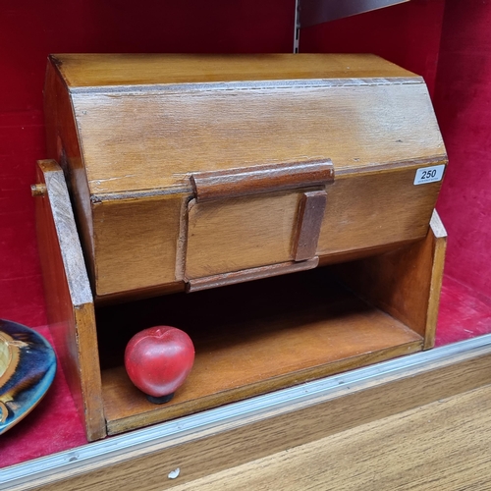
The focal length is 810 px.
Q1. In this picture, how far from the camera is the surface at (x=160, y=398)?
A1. 90.5 cm or so.

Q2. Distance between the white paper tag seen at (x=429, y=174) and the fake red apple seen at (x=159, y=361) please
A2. They're about 37.8 cm apart.

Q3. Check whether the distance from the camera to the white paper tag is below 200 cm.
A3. Yes

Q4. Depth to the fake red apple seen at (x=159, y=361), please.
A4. Approximately 86.4 cm.

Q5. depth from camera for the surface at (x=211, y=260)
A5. Its depth is about 87.8 cm.

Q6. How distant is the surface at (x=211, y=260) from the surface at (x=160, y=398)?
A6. Straight line: 16.6 cm.

